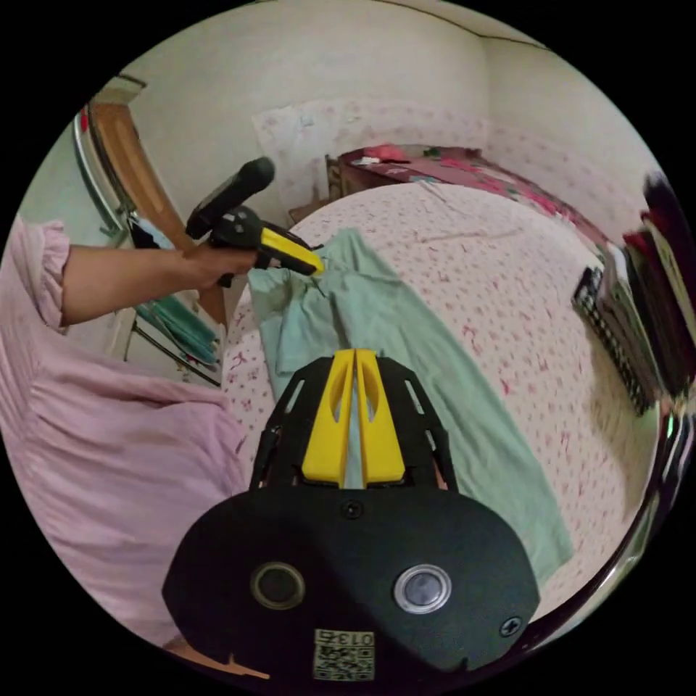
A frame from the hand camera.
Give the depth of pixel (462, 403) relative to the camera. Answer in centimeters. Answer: 22.4 cm.
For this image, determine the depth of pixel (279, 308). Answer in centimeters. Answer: 33.4 cm.
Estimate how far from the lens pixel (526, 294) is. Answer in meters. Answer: 0.304 m.
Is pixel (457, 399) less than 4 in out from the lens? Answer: No.
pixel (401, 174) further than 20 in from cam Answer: Yes.
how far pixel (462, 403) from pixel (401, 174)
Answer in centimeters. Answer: 138.4 cm.
